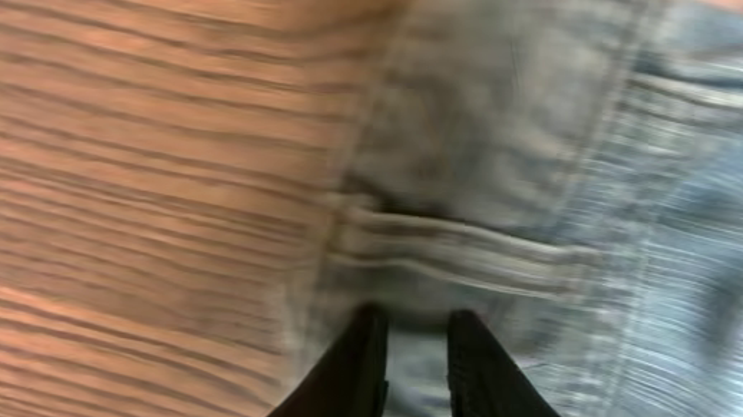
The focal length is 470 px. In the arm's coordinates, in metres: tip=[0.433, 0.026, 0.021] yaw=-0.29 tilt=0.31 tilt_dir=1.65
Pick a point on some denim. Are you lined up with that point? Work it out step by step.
Denim: at (606, 187)
Where the gripper would land: (430, 274)
Error right in the image ≈ 0.043 m
Error up in the image ≈ 0.025 m
Image right, in the arm's axes = (cos(yaw), sin(yaw)) = (cos(-0.29), sin(-0.29)) = (0.958, -0.286)
Image up, in the arm's axes = (-sin(yaw), cos(yaw)) = (0.286, 0.958)
Move = error right × image right + error up × image up = 0.043 × (0.958, -0.286) + 0.025 × (0.286, 0.958) = (0.048, 0.012) m
New position = tip + move = (0.433, 0.026) + (0.048, 0.012) = (0.481, 0.038) m
Length of the move = √(0.048² + 0.012²) = 0.049 m
Lined up (within 0.02 m)? 0.049 ≥ 0.02, so no
